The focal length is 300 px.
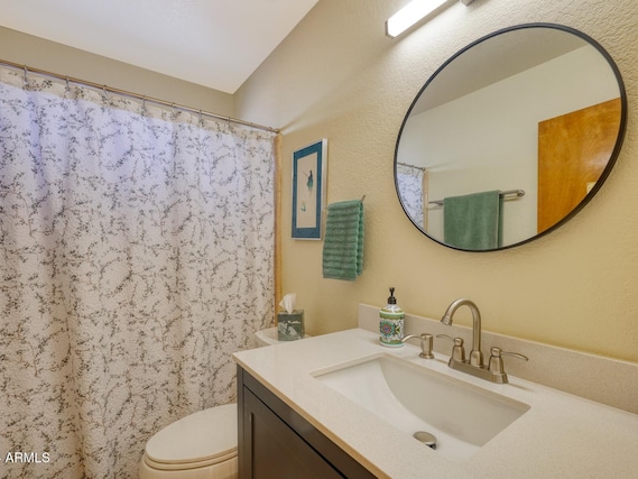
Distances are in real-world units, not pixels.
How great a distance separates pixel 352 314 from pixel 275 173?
1.02 meters

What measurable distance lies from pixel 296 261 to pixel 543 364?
124cm

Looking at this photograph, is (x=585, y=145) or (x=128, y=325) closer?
(x=585, y=145)

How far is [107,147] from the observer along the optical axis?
140 centimetres

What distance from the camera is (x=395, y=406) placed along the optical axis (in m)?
0.87

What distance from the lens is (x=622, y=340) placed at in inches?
24.2

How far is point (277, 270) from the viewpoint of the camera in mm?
1870

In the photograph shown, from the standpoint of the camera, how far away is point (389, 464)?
0.45 metres

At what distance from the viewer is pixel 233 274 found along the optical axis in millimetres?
1704

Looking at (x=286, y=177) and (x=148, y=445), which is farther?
(x=286, y=177)

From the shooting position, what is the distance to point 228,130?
1701mm

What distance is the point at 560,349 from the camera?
677 millimetres

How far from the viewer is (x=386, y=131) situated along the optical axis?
117 centimetres

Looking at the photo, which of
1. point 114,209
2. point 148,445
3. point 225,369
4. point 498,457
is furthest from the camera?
point 225,369

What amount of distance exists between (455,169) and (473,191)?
9 centimetres

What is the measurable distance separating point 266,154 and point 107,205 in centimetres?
86

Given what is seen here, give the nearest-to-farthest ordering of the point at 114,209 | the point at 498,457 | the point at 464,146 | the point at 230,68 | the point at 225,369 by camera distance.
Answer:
the point at 498,457 → the point at 464,146 → the point at 114,209 → the point at 225,369 → the point at 230,68

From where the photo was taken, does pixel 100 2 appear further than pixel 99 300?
Yes

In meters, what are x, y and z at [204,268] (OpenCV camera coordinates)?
(-0.60, 0.15, 1.62)

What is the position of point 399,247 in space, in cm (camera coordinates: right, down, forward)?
(30, 3, 111)

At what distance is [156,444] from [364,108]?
62.1 inches

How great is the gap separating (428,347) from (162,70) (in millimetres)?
2560

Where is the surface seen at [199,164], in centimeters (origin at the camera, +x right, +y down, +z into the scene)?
(-63, -40, 161)
